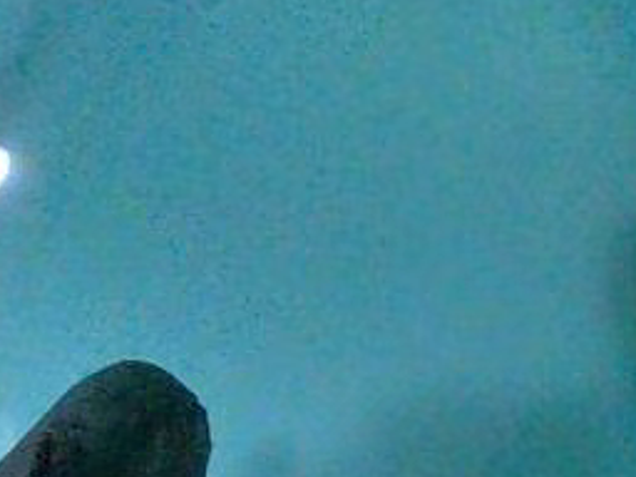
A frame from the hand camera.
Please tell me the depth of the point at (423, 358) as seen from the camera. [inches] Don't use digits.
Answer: six inches
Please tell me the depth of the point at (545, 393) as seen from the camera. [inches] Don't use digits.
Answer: five inches
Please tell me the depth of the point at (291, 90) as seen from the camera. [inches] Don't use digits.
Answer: seven inches
